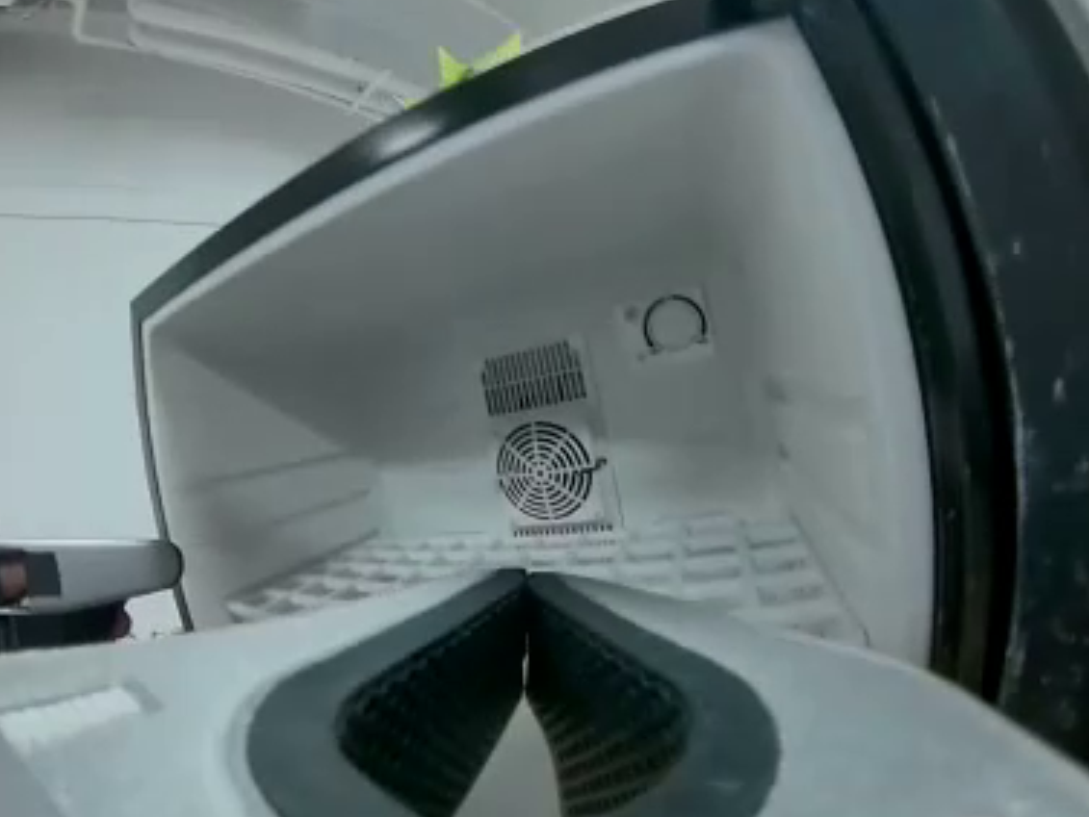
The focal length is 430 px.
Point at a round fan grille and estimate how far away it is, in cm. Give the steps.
Position in the image: (547, 469)
Opposite edges: (509, 434), (583, 507)
Apparent span = √((583 - 509)² + (507 - 434)²) = 104 px
Real span ≈ 8.5 cm
Depth = focal length · real span / apparent span = 430 · 8.5 / 104 = 35.1 cm
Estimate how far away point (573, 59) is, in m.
0.125
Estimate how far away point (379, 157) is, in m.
0.153
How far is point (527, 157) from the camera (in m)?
0.149
